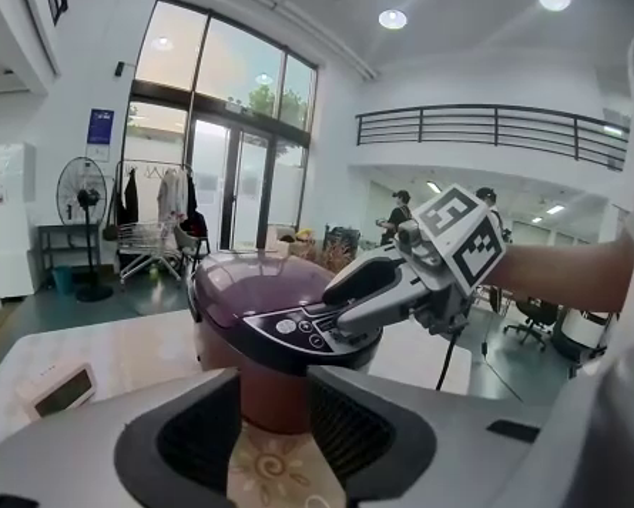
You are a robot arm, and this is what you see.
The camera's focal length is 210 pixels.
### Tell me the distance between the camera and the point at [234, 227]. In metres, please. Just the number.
3.70

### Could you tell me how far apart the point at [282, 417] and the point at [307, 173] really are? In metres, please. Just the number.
4.81

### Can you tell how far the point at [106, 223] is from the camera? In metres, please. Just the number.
1.91

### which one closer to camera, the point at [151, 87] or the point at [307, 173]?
point at [151, 87]

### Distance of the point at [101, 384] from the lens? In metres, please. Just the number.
0.23

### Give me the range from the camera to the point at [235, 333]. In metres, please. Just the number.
0.22

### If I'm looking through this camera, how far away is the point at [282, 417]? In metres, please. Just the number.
0.22

